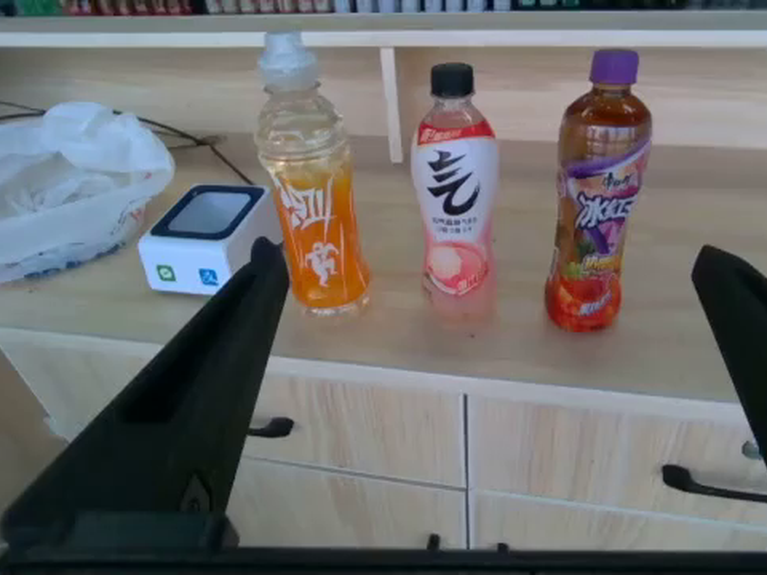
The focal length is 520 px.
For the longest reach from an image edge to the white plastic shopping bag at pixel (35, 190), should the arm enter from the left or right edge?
right
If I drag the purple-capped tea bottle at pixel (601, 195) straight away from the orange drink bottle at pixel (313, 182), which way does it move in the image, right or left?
right
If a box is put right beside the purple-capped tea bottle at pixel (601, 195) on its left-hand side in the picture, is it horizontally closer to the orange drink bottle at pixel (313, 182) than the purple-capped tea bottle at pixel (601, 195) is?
yes
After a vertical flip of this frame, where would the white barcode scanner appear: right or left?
left
